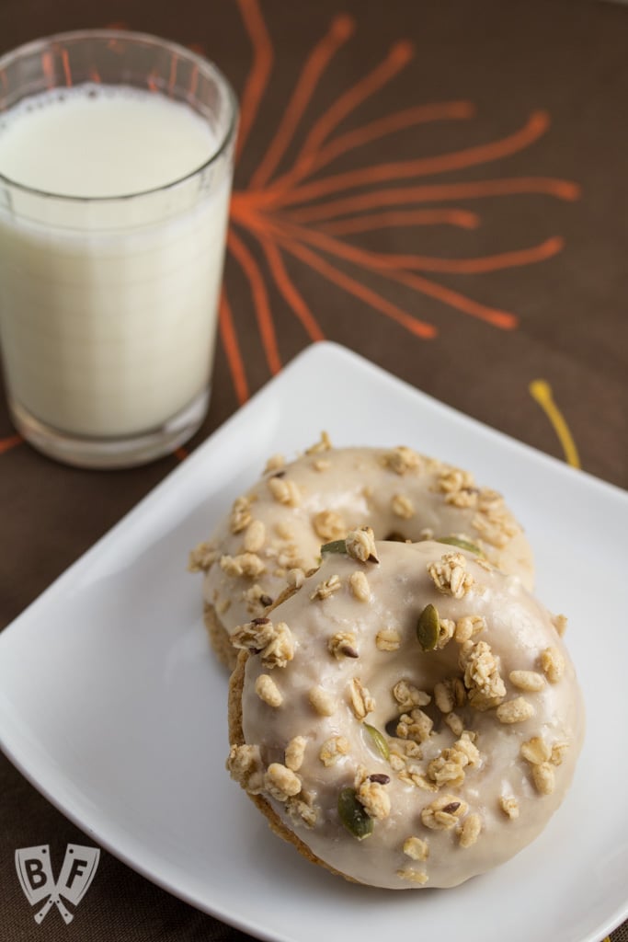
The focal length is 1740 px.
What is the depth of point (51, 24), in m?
0.68
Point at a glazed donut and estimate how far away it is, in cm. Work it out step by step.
Pixel: (405, 714)
Edge pixels: (238, 660), (572, 768)
Size in pixels = √((572 - 238)² + (768 - 660)²) = 351 px
Actual size ≈ 8.2 cm
Distance = focal length × actual size / size in pixels = 1740 × 8.2 / 351 = 40.6 cm
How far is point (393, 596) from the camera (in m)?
0.41
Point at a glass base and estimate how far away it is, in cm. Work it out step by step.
Pixel: (110, 445)
Edge pixels: (26, 440), (197, 429)
Size in pixels = √((197 - 26)² + (440 - 429)²) = 171 px
Actual size ≈ 5.3 cm
Distance = focal length × actual size / size in pixels = 1740 × 5.3 / 171 = 53.9 cm
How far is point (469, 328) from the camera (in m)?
0.60
